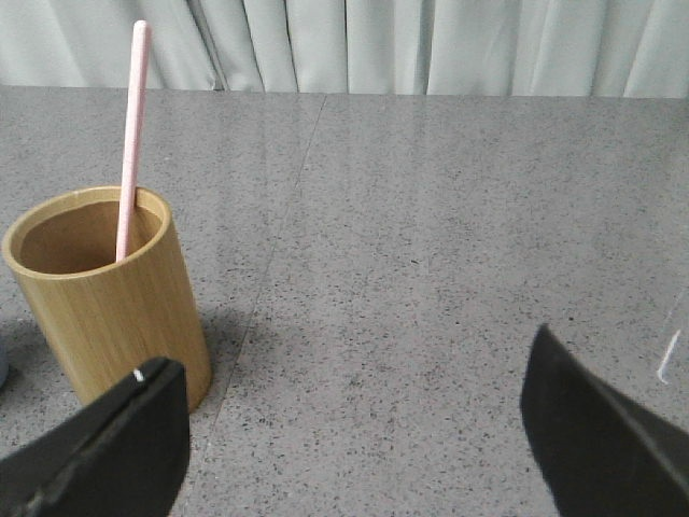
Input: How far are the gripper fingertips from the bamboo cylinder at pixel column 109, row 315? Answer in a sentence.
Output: The gap between the jaw tips and the bamboo cylinder at pixel column 109, row 315 is about 188 mm.
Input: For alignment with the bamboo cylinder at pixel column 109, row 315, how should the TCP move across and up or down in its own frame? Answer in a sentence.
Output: The gripper should go 119 mm to the left and 54 mm down.
